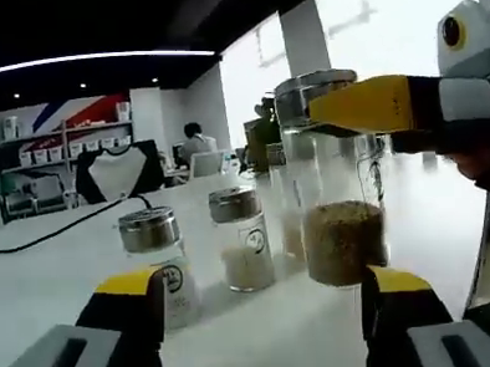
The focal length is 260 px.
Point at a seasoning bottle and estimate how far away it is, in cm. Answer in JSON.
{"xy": [235, 208], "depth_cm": 20.4}
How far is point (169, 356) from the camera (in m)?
0.12
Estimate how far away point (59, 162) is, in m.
3.63
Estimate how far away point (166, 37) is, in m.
3.67
